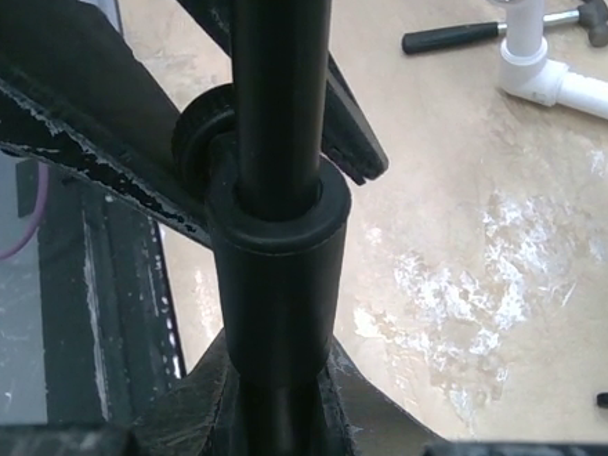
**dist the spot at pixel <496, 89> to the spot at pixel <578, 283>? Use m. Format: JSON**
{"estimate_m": 0.178}

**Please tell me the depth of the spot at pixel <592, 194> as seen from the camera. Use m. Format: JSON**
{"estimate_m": 0.441}

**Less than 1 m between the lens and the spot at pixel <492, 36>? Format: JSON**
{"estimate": true}

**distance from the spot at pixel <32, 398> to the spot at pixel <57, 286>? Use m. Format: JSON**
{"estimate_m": 0.095}

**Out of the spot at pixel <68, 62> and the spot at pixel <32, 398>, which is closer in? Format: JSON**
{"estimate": "spot at pixel <68, 62>"}

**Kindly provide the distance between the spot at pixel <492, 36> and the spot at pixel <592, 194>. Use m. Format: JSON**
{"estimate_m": 0.167}

